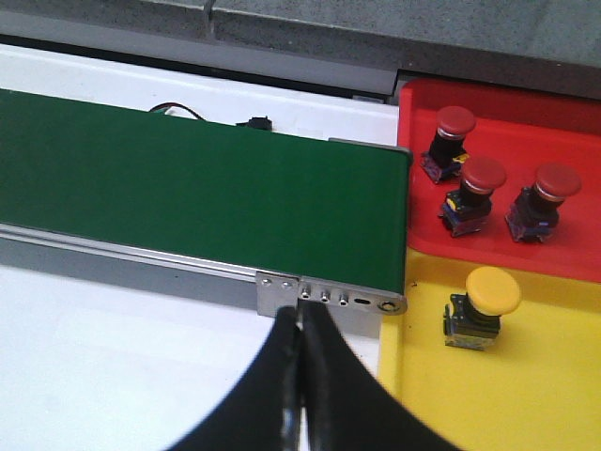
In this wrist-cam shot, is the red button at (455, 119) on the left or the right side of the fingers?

Hmm, right.

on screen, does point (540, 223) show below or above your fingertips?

In the photo, point (540, 223) is above the fingertips.

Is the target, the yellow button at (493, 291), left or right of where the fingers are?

Right, that's it.

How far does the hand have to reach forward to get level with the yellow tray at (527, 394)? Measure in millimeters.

Approx. 195 millimeters.

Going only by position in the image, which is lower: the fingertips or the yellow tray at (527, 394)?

The yellow tray at (527, 394) is lower in the image.

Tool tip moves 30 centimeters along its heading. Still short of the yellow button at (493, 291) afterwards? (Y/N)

N

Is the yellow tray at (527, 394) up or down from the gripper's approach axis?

Shift down.

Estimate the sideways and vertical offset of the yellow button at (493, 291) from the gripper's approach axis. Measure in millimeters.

Move 135 millimeters right and 96 millimeters down.

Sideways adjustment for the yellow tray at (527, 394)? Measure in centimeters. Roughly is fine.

Probably 17 centimeters right.

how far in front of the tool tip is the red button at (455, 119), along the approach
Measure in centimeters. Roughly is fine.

Something like 35 centimeters.

